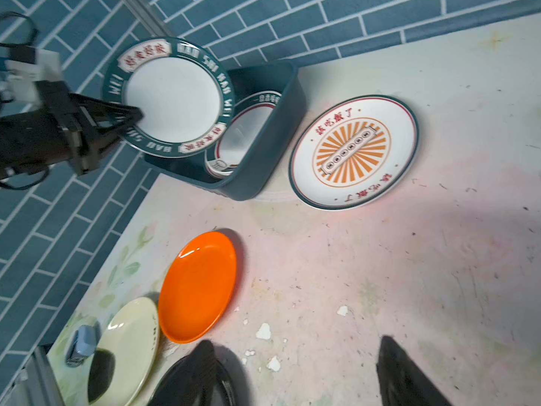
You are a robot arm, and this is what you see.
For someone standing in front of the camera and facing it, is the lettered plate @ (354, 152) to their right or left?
left
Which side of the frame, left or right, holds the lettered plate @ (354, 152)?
right
